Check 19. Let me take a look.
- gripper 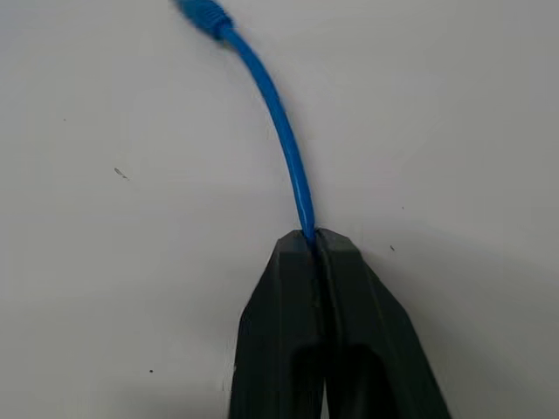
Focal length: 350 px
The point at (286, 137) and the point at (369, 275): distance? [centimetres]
My estimate is 4.7 centimetres.

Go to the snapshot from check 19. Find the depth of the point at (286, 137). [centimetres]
Roughly 9.9 centimetres from the viewpoint.

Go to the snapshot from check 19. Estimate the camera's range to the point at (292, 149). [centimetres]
Depth: 9.8 centimetres.

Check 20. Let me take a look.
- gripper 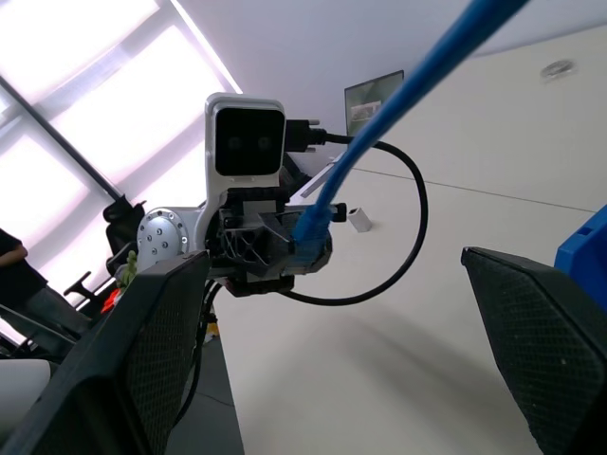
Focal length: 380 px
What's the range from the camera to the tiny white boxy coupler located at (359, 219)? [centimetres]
Roughly 53.1 centimetres.

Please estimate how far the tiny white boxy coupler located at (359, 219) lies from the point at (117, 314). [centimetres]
About 48.1 centimetres apart.

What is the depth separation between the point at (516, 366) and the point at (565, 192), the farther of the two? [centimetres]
The point at (565, 192) is 28.0 centimetres farther back.

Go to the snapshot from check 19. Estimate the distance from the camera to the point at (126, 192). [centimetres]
11.1 centimetres or so.

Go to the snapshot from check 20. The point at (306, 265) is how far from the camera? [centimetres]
18.5 centimetres.

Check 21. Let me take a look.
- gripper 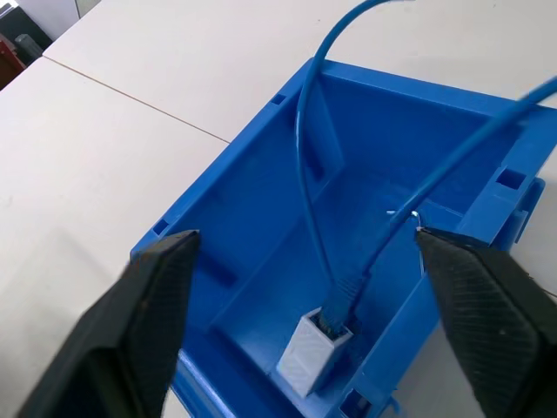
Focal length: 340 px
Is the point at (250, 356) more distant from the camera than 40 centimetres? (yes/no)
No.

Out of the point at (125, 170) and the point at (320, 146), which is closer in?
The point at (320, 146), by the look of it.

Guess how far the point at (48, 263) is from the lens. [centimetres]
Close to 31.1 centimetres.

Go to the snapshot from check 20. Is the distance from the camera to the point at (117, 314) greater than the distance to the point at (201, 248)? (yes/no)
No.

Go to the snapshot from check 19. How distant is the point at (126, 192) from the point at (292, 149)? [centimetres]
approx 5.6 centimetres

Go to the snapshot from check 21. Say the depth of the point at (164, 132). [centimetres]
34.7 centimetres.

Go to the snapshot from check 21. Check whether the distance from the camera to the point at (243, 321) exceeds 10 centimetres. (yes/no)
Yes.

